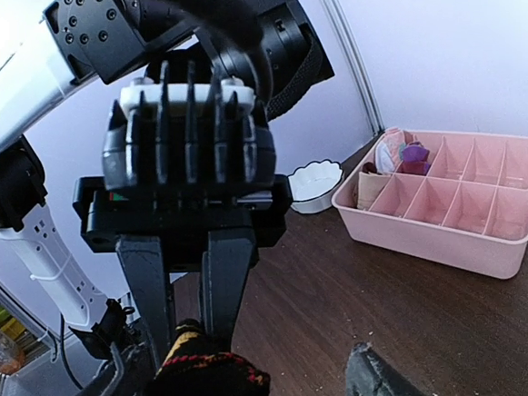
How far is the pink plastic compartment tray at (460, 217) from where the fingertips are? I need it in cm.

about 43.7 cm

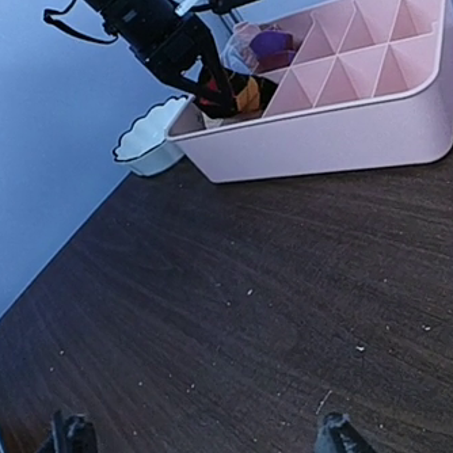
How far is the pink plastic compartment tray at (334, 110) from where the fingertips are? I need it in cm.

about 31.6 cm

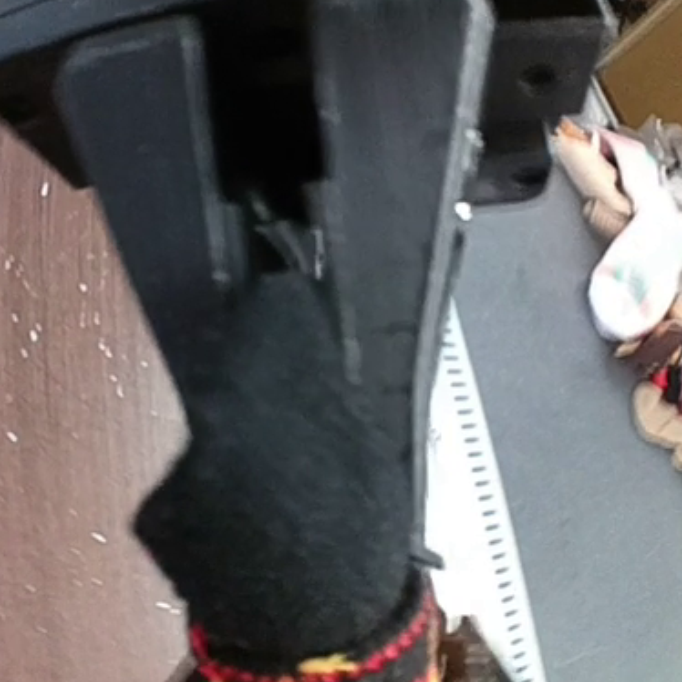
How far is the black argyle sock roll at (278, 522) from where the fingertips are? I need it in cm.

about 5.6 cm

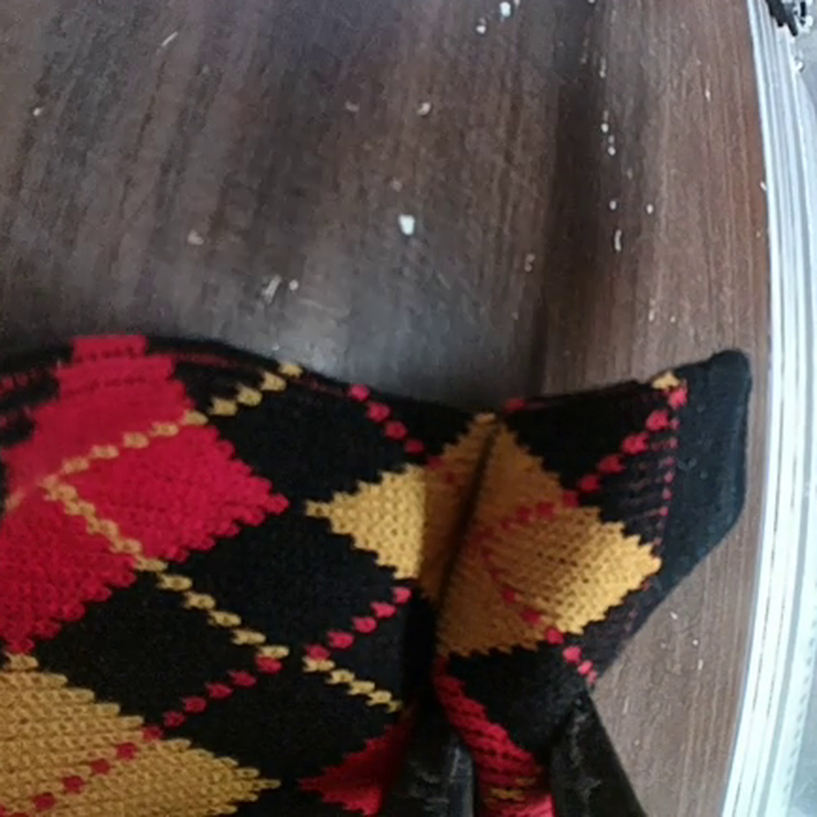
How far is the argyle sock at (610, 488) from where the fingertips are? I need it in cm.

about 4.5 cm

